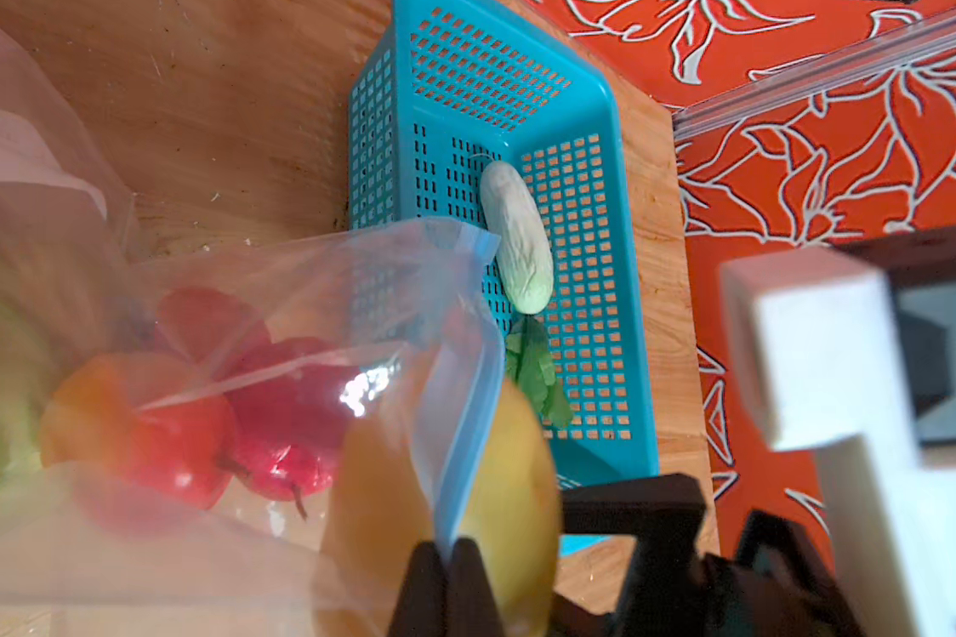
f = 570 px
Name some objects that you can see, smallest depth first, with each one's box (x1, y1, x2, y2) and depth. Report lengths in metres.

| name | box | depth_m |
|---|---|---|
| white green vegetable | [480, 161, 554, 315] | 0.498 |
| green leafy vegetable | [505, 316, 574, 431] | 0.500 |

